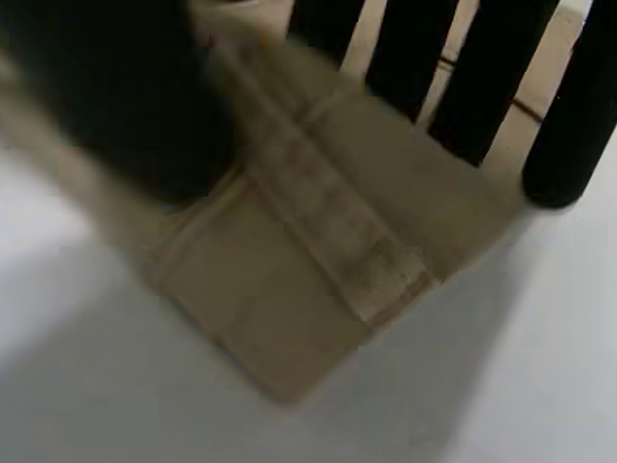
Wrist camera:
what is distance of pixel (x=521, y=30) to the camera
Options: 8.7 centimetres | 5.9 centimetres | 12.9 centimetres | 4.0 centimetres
12.9 centimetres
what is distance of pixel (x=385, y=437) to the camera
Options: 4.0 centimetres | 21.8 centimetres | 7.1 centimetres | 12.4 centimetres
12.4 centimetres
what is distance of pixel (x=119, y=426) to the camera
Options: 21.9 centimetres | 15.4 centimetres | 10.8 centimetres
10.8 centimetres
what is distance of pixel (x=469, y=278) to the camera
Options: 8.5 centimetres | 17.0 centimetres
17.0 centimetres
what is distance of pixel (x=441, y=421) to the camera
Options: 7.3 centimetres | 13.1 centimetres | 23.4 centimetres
13.1 centimetres
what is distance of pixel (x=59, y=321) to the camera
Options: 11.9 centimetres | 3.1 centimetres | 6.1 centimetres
11.9 centimetres
